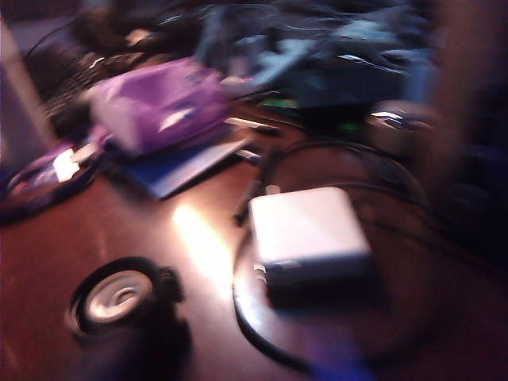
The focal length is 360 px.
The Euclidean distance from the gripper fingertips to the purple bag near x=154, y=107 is 36.0 cm.
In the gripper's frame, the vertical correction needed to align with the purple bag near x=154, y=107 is 5.4 cm down.
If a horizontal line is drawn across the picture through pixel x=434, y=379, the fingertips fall above it.
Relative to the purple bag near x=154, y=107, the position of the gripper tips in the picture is lower.
